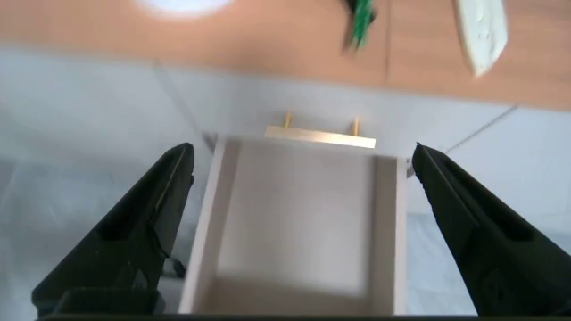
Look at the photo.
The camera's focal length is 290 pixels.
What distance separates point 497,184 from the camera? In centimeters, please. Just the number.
57
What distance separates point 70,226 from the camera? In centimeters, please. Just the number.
103
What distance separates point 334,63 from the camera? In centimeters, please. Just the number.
28
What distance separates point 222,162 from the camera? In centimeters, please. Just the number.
57
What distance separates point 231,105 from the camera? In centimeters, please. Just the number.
37
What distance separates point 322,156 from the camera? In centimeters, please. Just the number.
69
